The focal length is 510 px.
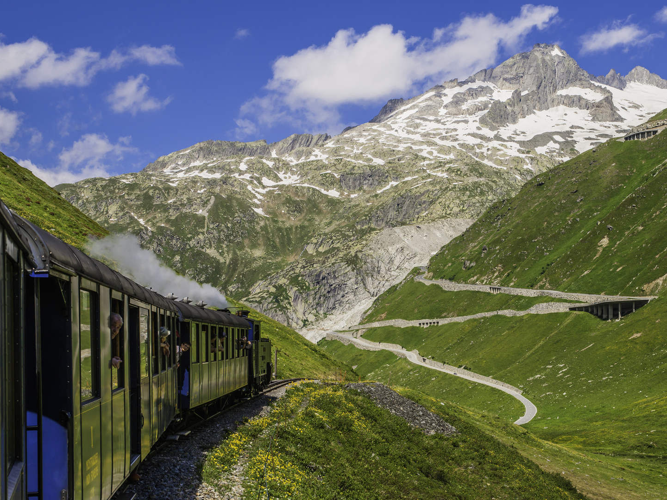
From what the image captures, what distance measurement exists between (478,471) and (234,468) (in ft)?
54.5

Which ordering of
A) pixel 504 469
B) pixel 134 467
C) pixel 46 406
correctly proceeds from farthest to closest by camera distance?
1. pixel 504 469
2. pixel 134 467
3. pixel 46 406

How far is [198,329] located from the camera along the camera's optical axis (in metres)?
21.5

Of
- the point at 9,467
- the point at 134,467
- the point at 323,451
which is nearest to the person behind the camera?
the point at 9,467

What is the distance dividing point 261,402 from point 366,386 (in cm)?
1011

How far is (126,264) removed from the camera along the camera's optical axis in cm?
2689

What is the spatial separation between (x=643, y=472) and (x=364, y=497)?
31355mm

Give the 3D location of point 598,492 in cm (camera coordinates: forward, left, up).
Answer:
(3201, -1669, -1530)

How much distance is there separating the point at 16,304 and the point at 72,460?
12.5 ft

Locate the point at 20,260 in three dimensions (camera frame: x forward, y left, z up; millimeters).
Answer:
(6114, 3707, -130)

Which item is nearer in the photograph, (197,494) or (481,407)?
(197,494)

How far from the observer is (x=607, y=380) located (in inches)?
2938

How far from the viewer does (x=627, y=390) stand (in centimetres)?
6936

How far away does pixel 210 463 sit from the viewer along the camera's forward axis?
1793cm

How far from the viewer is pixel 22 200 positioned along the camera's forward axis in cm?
6614

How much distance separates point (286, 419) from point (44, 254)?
2213 cm

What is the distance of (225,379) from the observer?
26.7 metres

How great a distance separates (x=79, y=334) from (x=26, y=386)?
1785 mm

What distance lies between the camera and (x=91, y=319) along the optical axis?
378 inches

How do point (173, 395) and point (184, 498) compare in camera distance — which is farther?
point (173, 395)

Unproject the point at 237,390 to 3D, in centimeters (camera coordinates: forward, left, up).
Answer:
(3162, 589, -870)

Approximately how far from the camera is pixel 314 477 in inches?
793

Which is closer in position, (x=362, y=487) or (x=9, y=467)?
(x=9, y=467)
